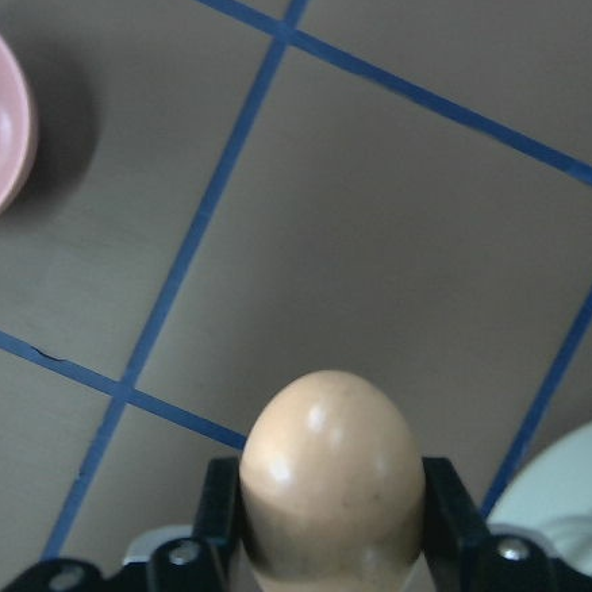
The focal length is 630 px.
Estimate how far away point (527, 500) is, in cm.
37.0
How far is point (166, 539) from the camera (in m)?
0.115
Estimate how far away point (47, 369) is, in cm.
38.2
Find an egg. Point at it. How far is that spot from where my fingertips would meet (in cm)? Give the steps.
Where the fingertips would meet: at (327, 494), depth ~ 16.0 cm
Egg: at (331, 466), depth ~ 13.3 cm
Ahead = object depth - fingertip depth = 13.3 - 16.0 = -2.7 cm
Right of the fingertips ~ -0.1 cm
Down from the fingertips ~ -1.6 cm
Straight-line distance = sqrt(ahead**2 + right**2 + down**2) = sqrt((-2.7)**2 + (-0.1)**2 + (-1.6)**2) = 3.1 cm
